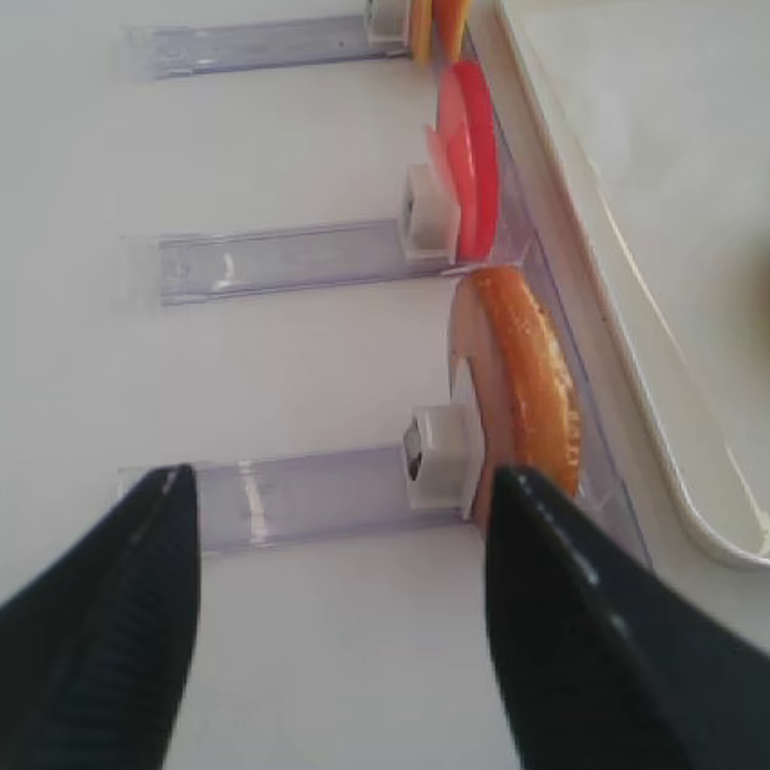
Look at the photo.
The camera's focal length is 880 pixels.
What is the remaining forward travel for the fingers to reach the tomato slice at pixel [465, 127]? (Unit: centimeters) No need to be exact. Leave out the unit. 23
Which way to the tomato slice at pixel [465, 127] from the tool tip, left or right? right
